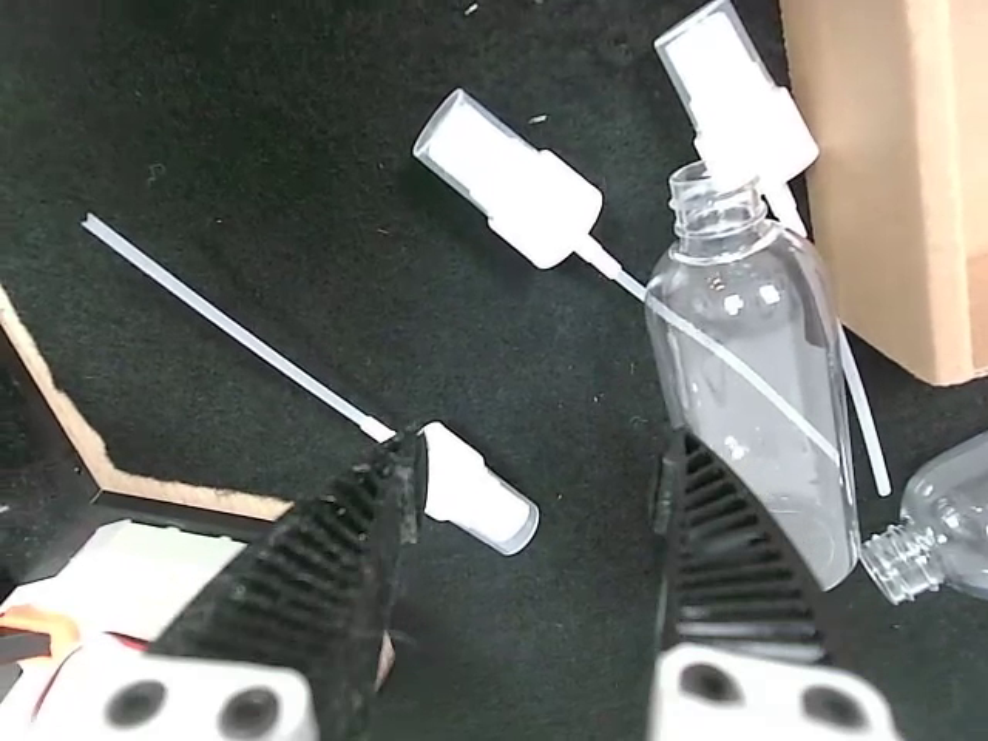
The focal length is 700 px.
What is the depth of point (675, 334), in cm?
15.9
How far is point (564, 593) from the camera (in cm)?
22.8
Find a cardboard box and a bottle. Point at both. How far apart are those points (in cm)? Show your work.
Cardboard box: at (889, 91), depth ≈ 13.0 cm
Bottle: at (738, 312), depth ≈ 15.2 cm
Gap in the image plane ≈ 4.4 cm
Depth gap = 15.2 - 13.0 = 2.2 cm
Distance = √(gap in the image plane² + depth gap²) = √(4.4² + 2.2²) = 4.9 cm
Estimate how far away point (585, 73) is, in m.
0.170
